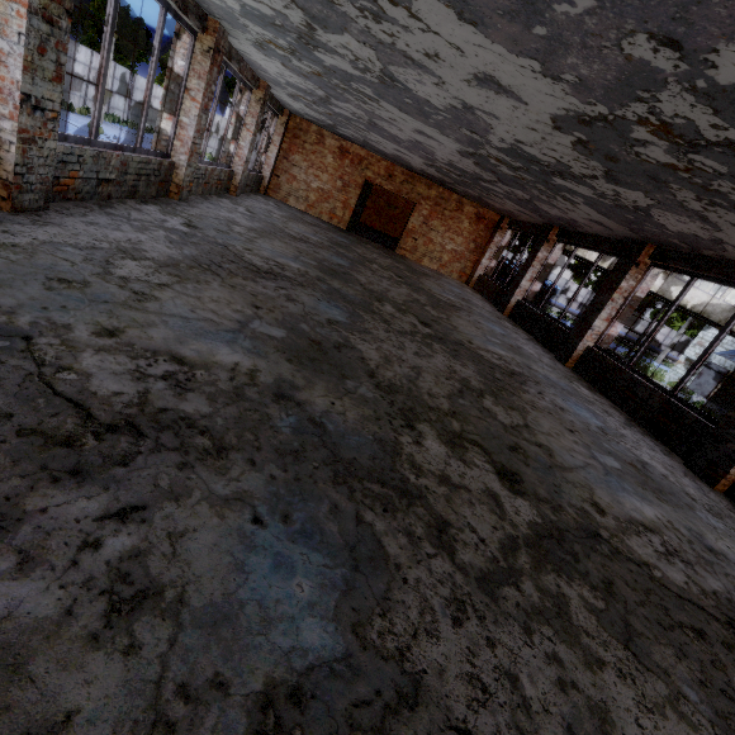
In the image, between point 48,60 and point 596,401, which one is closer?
point 48,60

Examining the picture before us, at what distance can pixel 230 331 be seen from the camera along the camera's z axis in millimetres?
3902

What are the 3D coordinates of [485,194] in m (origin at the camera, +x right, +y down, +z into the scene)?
(3.87, -5.67, 13.37)

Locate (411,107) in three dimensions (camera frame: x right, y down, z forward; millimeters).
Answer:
(738, -4436, 6927)

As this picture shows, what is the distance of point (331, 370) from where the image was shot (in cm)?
409

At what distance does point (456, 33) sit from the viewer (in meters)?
3.72

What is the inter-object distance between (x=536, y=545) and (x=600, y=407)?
227 inches

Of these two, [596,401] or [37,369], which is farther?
[596,401]

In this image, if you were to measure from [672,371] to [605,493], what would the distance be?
3232cm

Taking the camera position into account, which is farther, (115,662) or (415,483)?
(415,483)

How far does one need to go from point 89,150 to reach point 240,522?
5.83m

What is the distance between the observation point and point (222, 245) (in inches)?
262

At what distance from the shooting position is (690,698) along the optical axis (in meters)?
2.26

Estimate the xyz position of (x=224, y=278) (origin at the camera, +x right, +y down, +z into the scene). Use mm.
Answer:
(-1857, -1160, 5234)

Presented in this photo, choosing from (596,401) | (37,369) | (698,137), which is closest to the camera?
(37,369)

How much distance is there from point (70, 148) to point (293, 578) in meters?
5.89

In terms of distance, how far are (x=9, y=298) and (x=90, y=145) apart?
12.8 feet

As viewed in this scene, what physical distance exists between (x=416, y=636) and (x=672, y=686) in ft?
5.29

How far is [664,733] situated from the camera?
78.7 inches

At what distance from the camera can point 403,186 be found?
17.2 m

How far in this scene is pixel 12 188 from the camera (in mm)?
4082

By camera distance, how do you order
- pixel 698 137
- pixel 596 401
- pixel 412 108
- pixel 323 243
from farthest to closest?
pixel 323 243 → pixel 596 401 → pixel 412 108 → pixel 698 137

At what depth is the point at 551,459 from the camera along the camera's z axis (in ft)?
14.7
